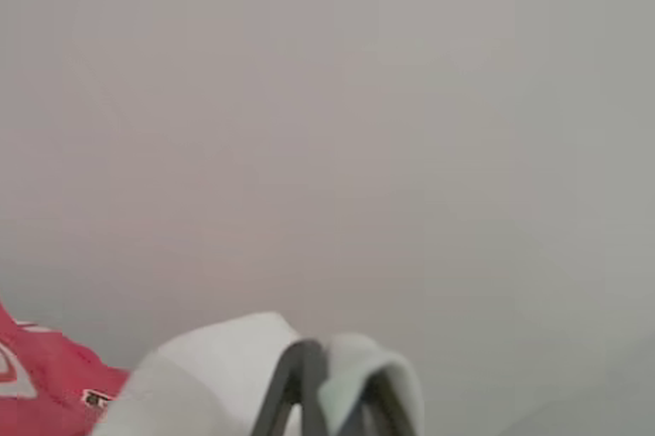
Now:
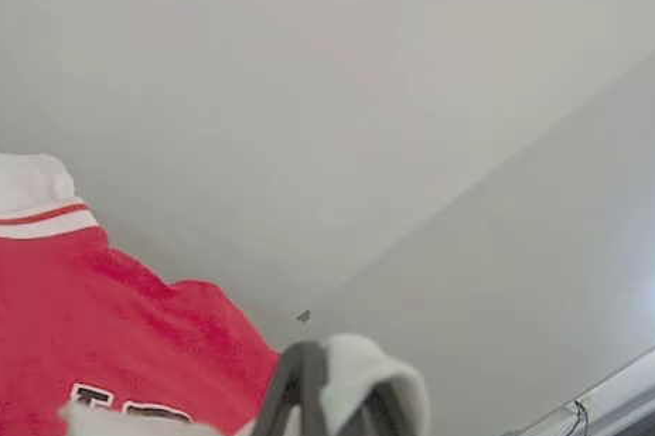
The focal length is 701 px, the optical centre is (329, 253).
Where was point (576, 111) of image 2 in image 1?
out of view
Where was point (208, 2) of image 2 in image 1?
[336, 205]
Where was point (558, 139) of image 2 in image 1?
out of view
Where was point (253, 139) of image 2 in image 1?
[370, 326]
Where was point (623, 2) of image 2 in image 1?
out of view
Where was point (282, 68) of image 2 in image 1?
[404, 261]
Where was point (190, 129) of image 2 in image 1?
[308, 320]
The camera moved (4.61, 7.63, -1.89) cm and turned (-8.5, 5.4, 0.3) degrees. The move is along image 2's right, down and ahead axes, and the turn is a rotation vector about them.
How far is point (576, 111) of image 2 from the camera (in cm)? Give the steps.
In image 1: out of view, so can't triangulate
Depth by eye ≈ 72.7 cm
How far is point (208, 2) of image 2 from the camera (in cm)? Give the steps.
In image 1: (336, 205)
Lens distortion: small
With the camera's turn undone = (336, 205) rotated by (8.5, -5.4, -0.3) degrees = (269, 98)
Disparity in y = 98 − 2 = 96 px
Pixels from centre = 98 − 253 = -155 px
Depth = (focal length × move down − pixels from centre × move ahead) ÷ disparity = (701 × 7.63 − (-155) × (-1.89)) ÷ 96 = (5348.63 − 292.95) ÷ 96 = 5055.68 ÷ 96 = 52.7 cm
